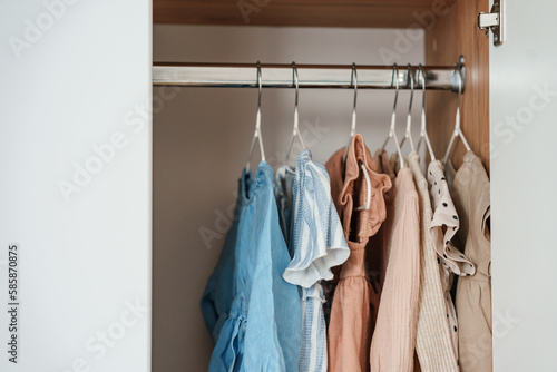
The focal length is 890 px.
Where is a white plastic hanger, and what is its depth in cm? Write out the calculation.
Position in the image: (352, 135)
Endpoints: (352, 64), (364, 209)
Size in pixels = sqrt((364 - 352)**2 + (209 - 64)**2) = 145 px
Real size ~ 19.9 cm
Depth = focal length * real size / size in pixels = 890 * 19.9 / 145 = 122.1 cm
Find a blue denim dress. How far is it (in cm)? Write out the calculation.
Position in the image: (222, 280)
Endpoints: (213, 342), (241, 179)
Size in pixels = sqrt((241 - 213)**2 + (342 - 179)**2) = 165 px
Real size ~ 24.7 cm
Depth = focal length * real size / size in pixels = 890 * 24.7 / 165 = 133.2 cm
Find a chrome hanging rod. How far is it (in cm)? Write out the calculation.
Position in the image: (304, 76)
Endpoints: (153, 74), (462, 76)
Size in pixels = sqrt((462 - 153)**2 + (76 - 74)**2) = 309 px
Real size ~ 42.2 cm
Depth = focal length * real size / size in pixels = 890 * 42.2 / 309 = 121.5 cm
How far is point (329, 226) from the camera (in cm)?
112.1
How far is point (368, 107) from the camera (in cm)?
142.2
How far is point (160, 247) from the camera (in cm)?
139.6
